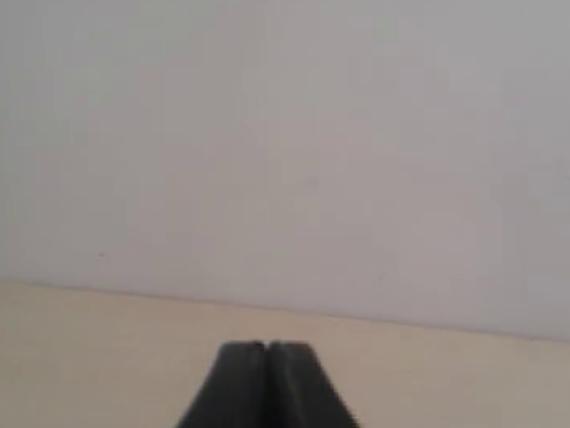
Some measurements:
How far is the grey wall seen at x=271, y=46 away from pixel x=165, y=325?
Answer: Roughly 24.1 cm
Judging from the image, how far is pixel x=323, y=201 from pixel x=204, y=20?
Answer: Roughly 18.0 cm
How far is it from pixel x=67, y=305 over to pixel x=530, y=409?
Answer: Roughly 37.9 cm
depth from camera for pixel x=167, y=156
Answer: Roughly 63.6 cm
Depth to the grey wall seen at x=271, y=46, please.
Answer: Roughly 60.8 cm
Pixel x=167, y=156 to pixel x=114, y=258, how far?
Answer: Roughly 10.3 cm
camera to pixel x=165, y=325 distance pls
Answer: Roughly 65.4 cm
